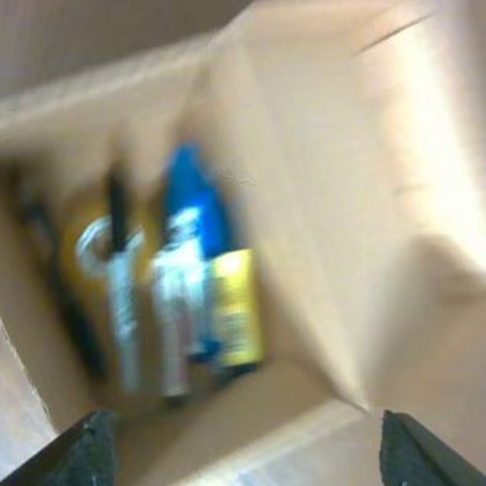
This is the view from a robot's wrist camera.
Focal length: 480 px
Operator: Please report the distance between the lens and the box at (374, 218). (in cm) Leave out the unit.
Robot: 27.6
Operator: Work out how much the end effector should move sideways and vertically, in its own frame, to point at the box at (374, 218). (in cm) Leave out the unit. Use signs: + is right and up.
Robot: 7.0, -2.1
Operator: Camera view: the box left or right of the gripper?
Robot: right
